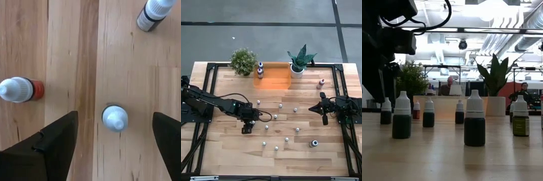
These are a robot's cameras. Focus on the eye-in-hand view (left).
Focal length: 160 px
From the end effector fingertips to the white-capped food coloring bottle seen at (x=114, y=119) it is 0.3 inches.
